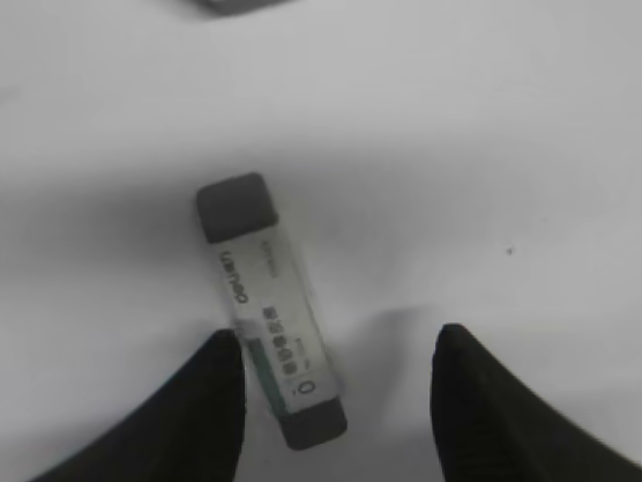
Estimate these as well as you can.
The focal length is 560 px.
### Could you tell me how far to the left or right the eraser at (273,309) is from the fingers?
1.4 cm to the left.

